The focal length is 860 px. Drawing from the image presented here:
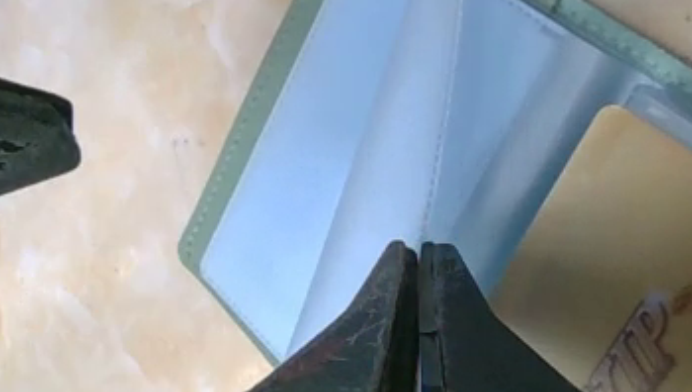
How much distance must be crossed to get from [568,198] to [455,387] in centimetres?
7.0

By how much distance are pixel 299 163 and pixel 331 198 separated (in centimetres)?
1.1

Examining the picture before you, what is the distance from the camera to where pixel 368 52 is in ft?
0.580

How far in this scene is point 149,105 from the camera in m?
0.231

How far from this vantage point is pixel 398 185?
0.557ft

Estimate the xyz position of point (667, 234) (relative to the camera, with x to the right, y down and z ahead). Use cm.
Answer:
(5.3, 0.6, 13.6)

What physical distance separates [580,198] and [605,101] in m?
0.018

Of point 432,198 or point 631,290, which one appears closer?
point 631,290

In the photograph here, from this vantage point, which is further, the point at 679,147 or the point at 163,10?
the point at 163,10

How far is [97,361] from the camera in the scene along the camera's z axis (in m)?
0.252

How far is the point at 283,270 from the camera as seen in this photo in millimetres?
197

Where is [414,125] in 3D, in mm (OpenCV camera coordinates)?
(14, -14, 167)

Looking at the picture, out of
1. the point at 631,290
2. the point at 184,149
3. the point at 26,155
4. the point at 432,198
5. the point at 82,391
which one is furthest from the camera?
the point at 82,391

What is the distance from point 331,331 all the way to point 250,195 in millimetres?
102

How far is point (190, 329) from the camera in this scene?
22.5 centimetres

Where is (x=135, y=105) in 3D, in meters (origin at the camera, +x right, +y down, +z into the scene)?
(-0.055, -0.024, 0.236)

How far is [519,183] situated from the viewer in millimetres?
157

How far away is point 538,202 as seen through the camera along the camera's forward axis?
0.155 meters

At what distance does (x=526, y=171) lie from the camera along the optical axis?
0.512 ft

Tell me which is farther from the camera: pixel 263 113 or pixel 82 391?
pixel 82 391

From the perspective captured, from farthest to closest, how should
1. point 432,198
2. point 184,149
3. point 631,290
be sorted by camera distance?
1. point 184,149
2. point 432,198
3. point 631,290

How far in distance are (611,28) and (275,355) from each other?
0.350ft

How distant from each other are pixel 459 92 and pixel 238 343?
0.290 ft
